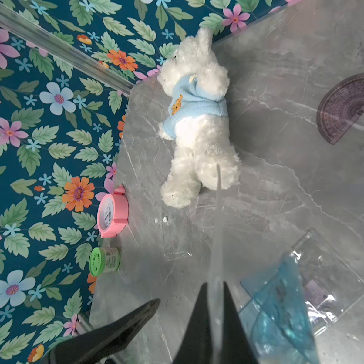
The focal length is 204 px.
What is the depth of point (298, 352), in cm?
26.5
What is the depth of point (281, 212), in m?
0.312
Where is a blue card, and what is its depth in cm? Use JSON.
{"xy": [282, 303], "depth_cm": 28.7}
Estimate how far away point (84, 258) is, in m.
0.678
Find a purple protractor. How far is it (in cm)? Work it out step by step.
Position in the image: (348, 108)
Edges: (334, 86), (363, 112)
Size in the image = √((363 - 334)² + (112 - 86)²) = 39 px
Physical size ≈ 5.5 cm
Depth = focal length · physical size / size in the image = 204 · 5.5 / 39 = 28.8 cm
